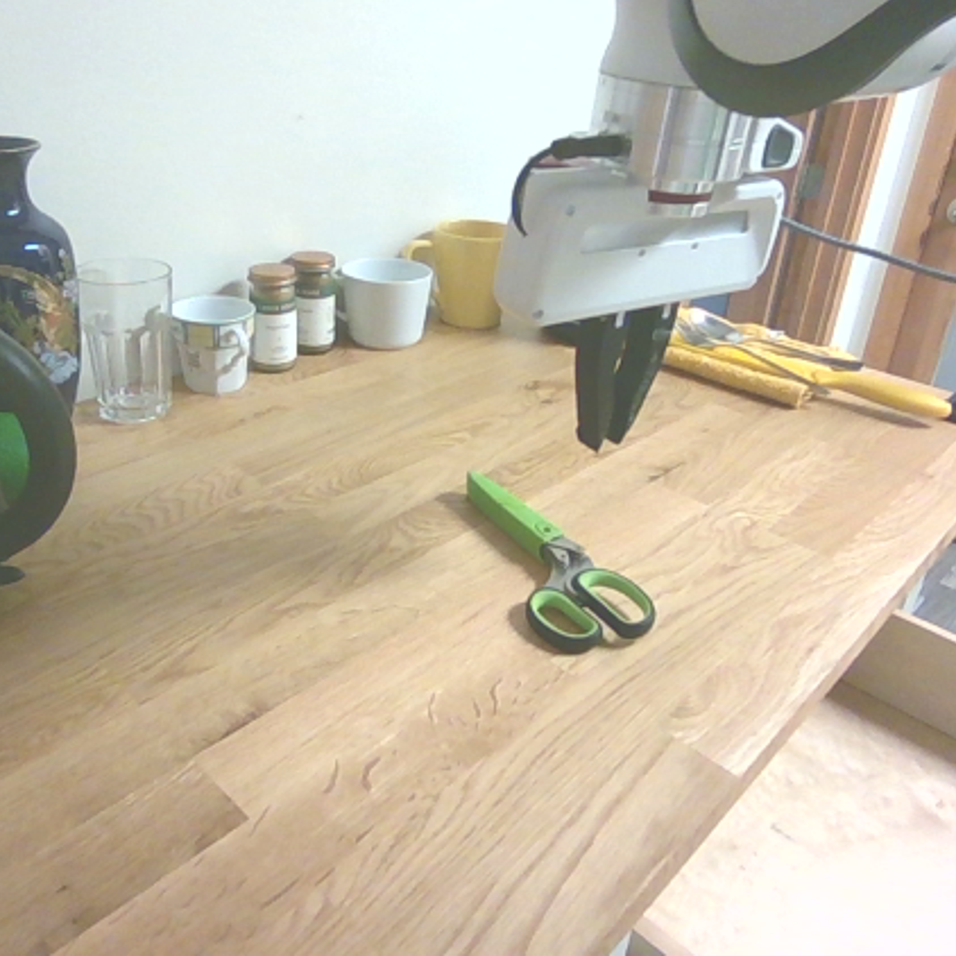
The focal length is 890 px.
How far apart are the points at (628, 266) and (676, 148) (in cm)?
6.8
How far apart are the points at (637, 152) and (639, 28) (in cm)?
6.1
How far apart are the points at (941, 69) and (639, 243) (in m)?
0.157
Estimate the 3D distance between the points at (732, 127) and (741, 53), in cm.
12.6
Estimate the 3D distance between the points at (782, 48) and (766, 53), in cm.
0.6
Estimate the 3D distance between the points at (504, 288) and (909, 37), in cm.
22.0
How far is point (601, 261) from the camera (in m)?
0.482
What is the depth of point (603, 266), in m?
0.485
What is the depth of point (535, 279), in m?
0.463
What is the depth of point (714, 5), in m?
0.336
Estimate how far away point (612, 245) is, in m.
0.482
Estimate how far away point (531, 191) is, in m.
0.454
